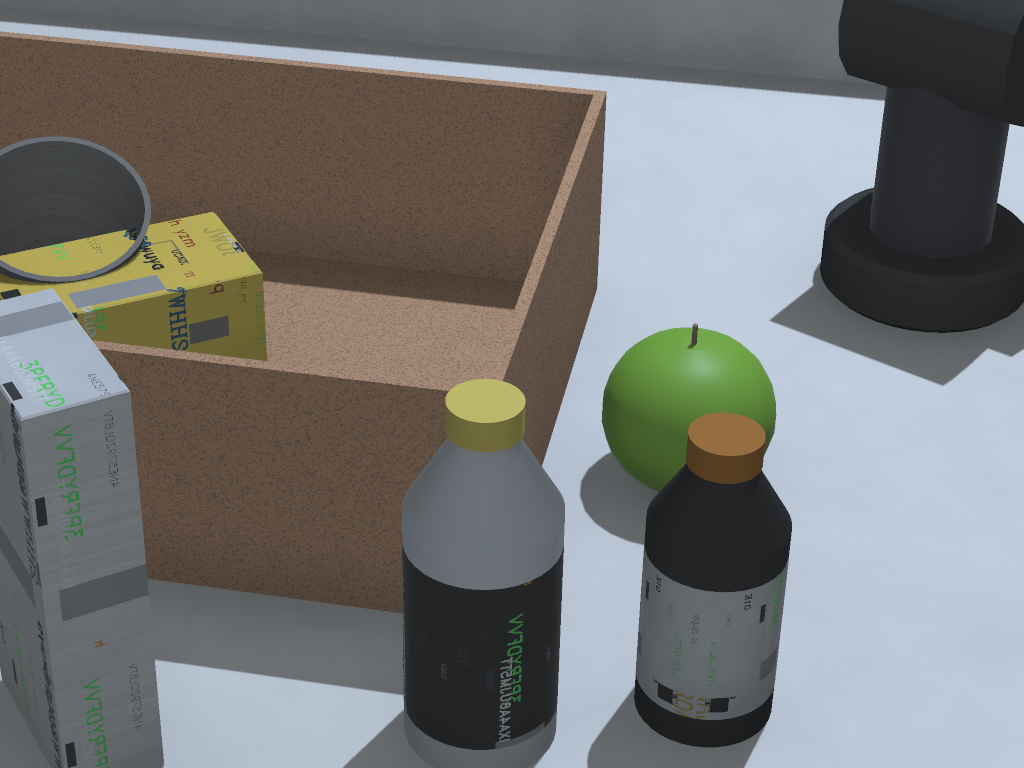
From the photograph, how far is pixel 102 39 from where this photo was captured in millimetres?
1458

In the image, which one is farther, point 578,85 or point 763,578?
point 578,85

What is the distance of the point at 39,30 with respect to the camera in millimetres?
1468

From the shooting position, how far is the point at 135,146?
1188mm

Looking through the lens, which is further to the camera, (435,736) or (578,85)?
(578,85)

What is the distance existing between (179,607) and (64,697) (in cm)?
13.3

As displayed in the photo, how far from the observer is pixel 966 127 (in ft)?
3.650

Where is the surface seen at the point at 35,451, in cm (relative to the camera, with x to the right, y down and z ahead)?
(-16.8, 2.4, 75.5)

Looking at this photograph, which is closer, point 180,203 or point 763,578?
point 763,578

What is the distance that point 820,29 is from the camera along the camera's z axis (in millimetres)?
1409

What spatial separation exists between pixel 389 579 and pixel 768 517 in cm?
18.8

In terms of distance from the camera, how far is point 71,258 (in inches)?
41.94

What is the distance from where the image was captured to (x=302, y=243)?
1201 millimetres

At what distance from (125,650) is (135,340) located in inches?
10.15

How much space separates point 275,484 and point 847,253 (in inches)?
15.30

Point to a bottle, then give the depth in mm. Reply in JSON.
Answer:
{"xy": [482, 589], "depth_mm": 807}

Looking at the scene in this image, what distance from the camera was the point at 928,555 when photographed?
0.989 m

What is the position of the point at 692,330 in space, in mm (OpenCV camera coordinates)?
(84, -25, 992)
